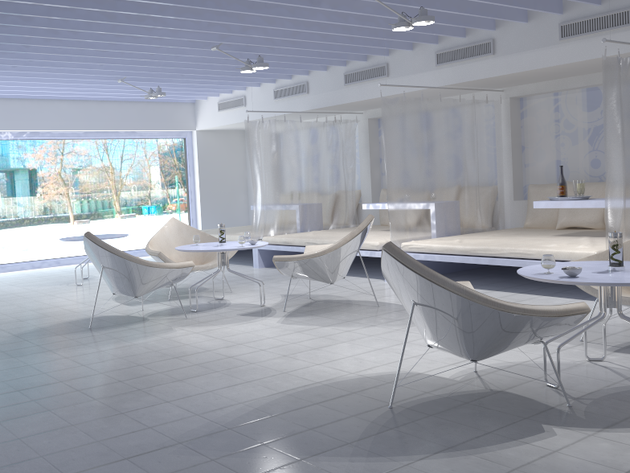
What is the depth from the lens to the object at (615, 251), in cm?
349.6
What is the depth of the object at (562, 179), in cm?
666.3
